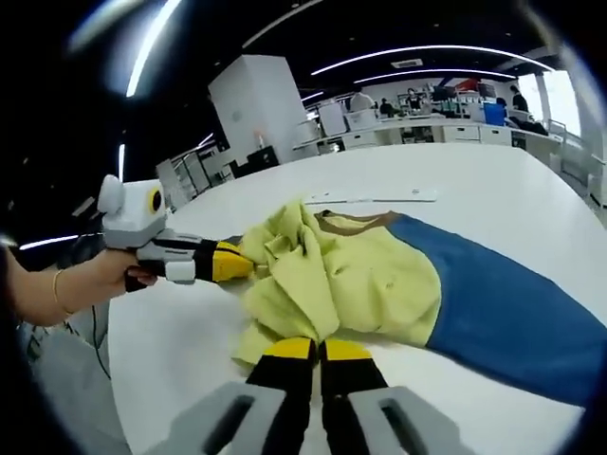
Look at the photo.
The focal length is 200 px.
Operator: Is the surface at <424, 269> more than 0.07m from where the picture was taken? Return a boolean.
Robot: True
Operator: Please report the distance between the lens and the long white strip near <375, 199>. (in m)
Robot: 0.354m.
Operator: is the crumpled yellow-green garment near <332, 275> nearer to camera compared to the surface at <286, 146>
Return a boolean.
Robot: True
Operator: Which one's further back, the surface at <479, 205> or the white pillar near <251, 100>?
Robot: The white pillar near <251, 100>.
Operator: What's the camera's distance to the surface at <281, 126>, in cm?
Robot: 248.3cm.
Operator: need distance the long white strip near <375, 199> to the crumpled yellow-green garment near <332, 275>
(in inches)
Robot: 10.3in.
